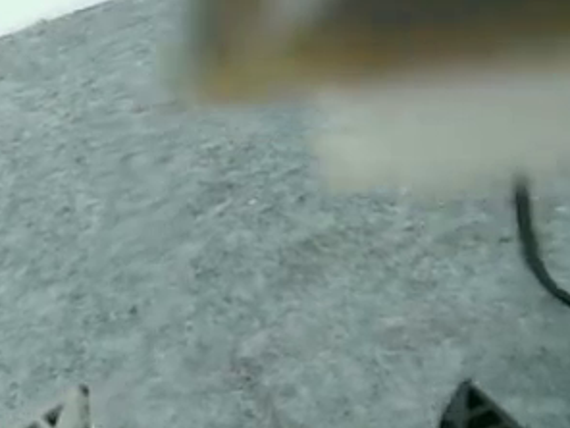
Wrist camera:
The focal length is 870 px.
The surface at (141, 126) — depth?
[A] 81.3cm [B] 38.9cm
[B] 38.9cm
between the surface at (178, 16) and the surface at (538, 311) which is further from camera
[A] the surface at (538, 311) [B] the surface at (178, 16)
[B] the surface at (178, 16)
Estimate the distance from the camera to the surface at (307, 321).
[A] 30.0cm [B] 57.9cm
[A] 30.0cm
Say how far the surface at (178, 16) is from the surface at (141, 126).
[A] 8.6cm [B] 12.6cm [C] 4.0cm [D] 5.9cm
[A] 8.6cm
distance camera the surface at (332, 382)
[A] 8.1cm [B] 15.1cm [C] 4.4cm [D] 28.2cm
[D] 28.2cm
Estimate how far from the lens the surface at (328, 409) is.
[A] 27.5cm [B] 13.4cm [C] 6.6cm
[A] 27.5cm
